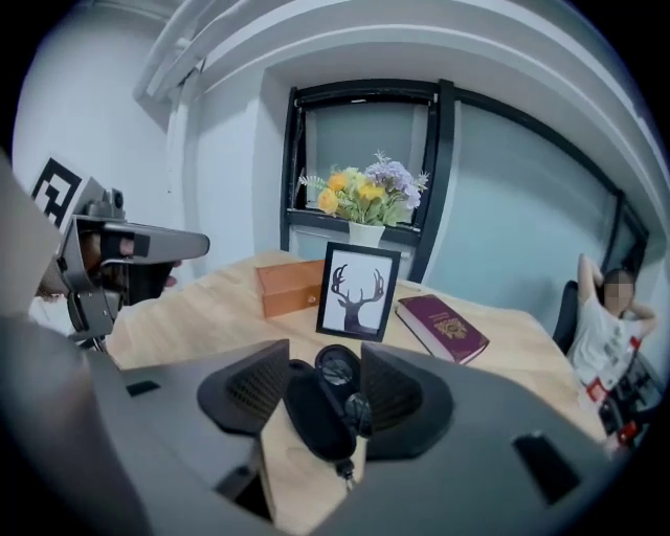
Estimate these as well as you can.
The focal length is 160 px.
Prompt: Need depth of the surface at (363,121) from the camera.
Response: The camera is separated from the surface at (363,121) by 30.1 in.

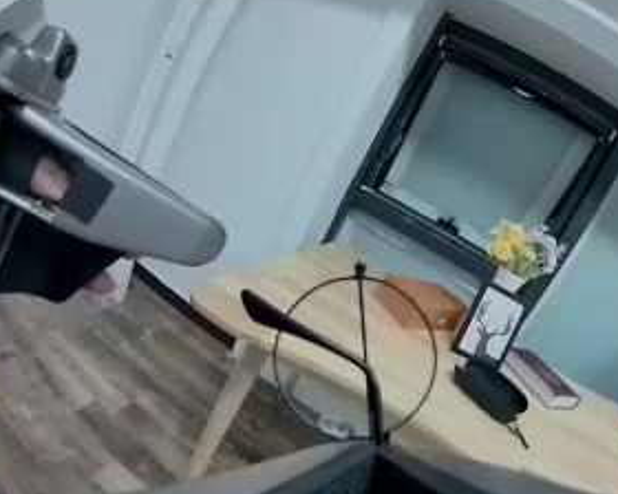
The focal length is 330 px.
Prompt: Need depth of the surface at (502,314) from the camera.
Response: The camera is separated from the surface at (502,314) by 28.5 in.

